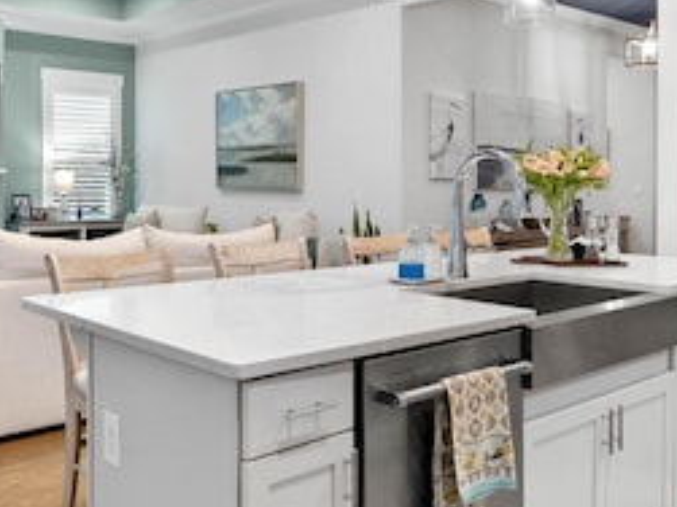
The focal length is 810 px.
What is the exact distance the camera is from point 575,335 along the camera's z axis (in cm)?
241

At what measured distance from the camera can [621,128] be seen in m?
9.32

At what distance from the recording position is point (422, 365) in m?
1.95

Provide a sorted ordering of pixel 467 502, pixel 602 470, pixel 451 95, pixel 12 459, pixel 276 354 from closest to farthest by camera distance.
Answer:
pixel 276 354 → pixel 467 502 → pixel 602 470 → pixel 12 459 → pixel 451 95

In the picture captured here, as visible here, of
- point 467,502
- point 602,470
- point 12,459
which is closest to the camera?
point 467,502

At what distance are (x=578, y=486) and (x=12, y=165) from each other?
7.52m

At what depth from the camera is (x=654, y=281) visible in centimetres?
306

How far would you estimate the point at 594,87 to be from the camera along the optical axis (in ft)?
29.8

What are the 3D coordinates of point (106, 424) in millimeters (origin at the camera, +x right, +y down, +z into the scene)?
(-578, 417, 1988)

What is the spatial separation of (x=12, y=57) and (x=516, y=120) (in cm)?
535

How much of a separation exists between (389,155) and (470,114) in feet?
3.48

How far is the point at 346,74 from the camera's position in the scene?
23.1ft

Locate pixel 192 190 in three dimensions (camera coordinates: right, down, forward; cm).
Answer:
(-161, -70, 868)

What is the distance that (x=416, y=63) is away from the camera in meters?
6.75

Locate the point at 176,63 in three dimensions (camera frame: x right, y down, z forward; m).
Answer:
(-1.84, -2.15, 8.83)

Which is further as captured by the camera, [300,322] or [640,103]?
[640,103]

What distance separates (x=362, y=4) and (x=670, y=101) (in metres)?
2.67

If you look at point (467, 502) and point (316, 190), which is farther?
point (316, 190)

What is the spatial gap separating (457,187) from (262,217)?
5064 mm

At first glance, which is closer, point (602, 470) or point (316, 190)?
point (602, 470)

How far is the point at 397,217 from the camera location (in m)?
6.70

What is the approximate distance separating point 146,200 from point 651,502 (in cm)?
738

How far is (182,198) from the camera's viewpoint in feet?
29.0
